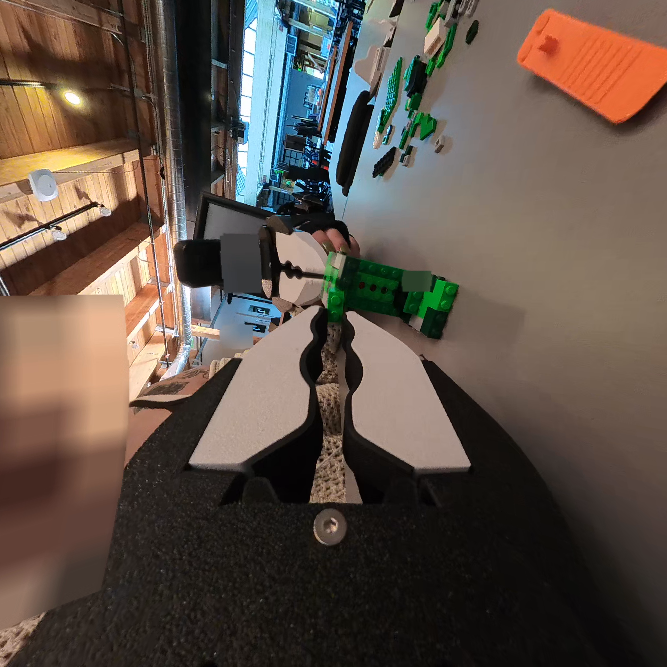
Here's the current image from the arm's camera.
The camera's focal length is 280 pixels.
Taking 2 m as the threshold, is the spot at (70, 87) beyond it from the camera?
yes
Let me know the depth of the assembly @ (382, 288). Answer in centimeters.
17.4 cm
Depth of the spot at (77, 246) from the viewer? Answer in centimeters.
357.3 cm
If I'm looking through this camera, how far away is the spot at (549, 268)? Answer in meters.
0.100 m
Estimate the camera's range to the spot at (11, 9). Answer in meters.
2.370 m
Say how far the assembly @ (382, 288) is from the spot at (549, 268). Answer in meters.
0.088 m
